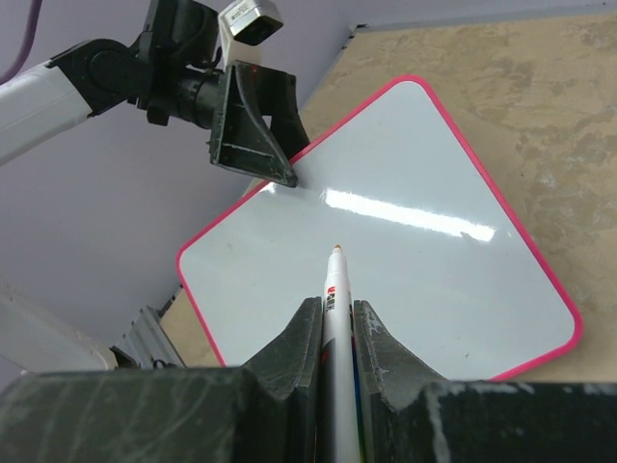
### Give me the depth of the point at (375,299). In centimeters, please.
39.4 cm

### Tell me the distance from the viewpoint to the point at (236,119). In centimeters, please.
41.4 cm

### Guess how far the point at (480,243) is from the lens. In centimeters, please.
34.8 cm

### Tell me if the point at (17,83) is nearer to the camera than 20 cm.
No

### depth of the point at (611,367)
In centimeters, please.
31.6 cm

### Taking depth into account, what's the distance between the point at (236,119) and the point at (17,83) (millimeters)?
193 mm

